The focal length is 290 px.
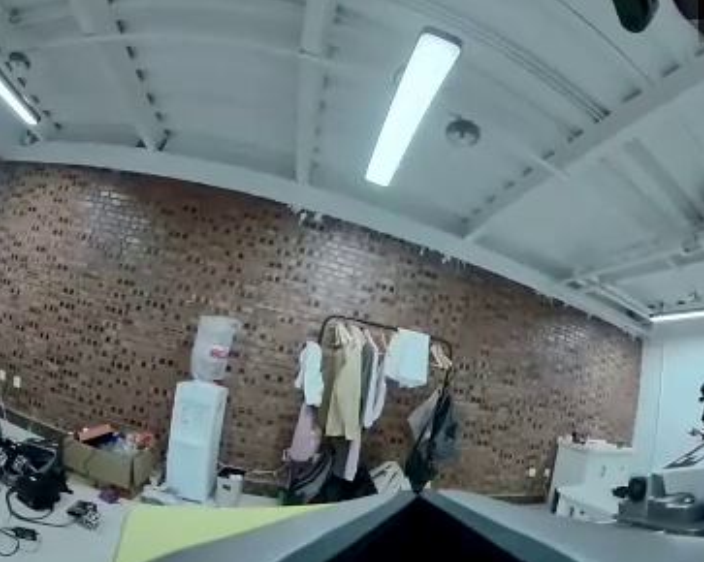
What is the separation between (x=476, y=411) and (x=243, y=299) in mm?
2346

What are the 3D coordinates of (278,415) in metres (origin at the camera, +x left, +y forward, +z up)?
(0.622, 2.195, -1.047)

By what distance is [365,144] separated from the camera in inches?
95.00

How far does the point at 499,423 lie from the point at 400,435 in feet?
3.548

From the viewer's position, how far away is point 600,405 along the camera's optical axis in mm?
2720

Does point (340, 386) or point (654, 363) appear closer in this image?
point (340, 386)

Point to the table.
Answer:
[196, 537]

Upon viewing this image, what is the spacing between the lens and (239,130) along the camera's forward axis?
2540mm

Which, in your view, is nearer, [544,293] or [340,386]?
[340,386]

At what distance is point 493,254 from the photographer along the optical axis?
115.25 inches

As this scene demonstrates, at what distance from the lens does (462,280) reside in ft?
9.199

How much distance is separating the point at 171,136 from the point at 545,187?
10.909ft

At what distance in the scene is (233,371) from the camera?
2243 millimetres

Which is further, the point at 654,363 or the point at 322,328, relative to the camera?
the point at 654,363

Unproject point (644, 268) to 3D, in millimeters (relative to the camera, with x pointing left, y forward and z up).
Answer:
(-2995, 2222, 317)

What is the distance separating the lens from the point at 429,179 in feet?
8.475

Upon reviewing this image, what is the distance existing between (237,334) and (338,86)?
1944 millimetres

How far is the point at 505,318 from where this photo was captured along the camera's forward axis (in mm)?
2777
